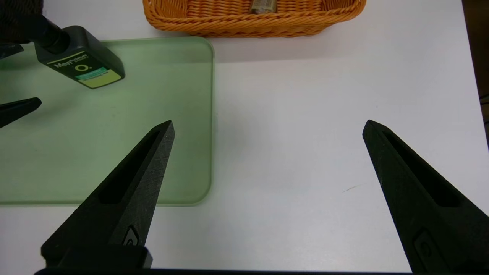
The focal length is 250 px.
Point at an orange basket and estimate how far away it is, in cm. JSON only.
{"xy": [216, 18], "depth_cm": 32.6}
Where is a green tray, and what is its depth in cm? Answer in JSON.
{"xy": [67, 143], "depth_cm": 39.6}
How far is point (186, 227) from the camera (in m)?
0.363
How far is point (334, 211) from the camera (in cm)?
35.5
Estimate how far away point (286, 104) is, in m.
0.390
